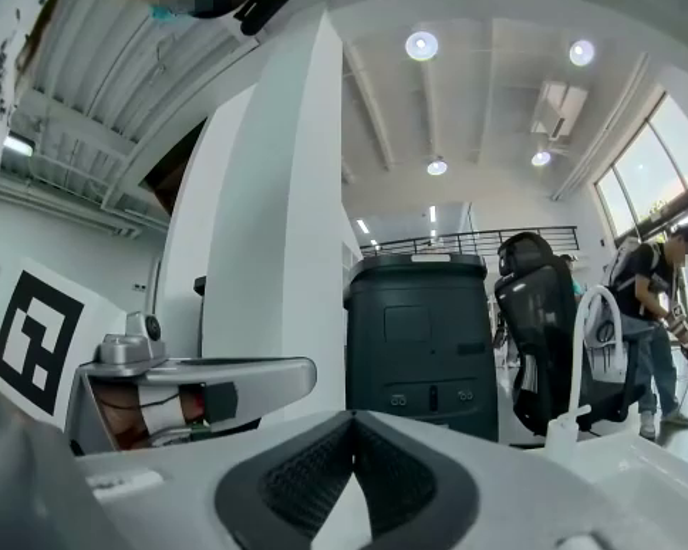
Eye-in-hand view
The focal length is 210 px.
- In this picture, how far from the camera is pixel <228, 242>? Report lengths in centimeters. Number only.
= 39.5
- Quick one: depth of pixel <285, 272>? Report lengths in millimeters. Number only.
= 326
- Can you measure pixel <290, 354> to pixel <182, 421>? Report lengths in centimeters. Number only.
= 22.1
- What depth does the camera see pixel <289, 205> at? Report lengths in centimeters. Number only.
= 35.8
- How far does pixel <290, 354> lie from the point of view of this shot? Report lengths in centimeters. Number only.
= 30.9
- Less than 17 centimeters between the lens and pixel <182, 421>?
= Yes.
